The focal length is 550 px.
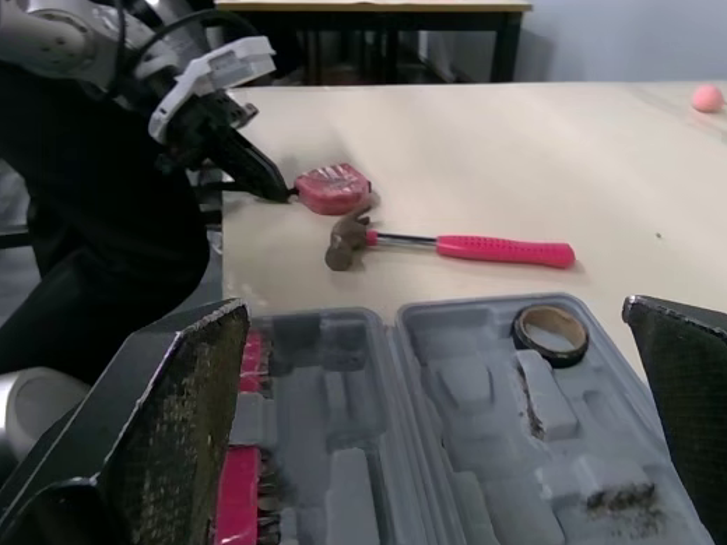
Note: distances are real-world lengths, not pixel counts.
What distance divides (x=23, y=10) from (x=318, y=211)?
0.231 meters

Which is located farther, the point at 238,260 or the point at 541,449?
the point at 238,260

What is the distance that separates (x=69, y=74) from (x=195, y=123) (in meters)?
0.090

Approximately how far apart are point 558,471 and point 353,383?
4.30 inches

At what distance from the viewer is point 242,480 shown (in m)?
0.231

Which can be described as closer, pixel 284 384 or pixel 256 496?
pixel 256 496

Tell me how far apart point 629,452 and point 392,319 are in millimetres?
153

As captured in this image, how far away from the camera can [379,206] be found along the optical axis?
0.456 metres

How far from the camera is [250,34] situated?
447 mm

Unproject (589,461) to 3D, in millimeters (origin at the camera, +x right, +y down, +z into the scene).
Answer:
(102, 86, 239)

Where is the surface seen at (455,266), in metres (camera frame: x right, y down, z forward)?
(0.065, -0.004, 0.387)

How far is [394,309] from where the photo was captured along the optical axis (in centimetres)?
34.9

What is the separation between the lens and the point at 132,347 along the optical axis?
0.072 metres

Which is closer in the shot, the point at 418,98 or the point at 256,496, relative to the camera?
the point at 256,496

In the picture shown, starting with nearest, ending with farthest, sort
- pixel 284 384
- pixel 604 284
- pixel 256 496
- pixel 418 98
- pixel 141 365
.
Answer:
pixel 141 365 < pixel 256 496 < pixel 284 384 < pixel 604 284 < pixel 418 98

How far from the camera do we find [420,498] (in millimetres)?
223

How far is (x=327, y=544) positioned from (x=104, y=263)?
0.626 metres

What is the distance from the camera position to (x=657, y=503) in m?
0.227

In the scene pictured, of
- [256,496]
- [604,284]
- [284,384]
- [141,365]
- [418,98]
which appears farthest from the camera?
[418,98]

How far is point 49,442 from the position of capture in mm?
60

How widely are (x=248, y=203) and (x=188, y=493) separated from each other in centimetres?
41.3

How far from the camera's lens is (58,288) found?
28.20 inches

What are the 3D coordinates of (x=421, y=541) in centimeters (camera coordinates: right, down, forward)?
(2.3, 10.5, 20.8)
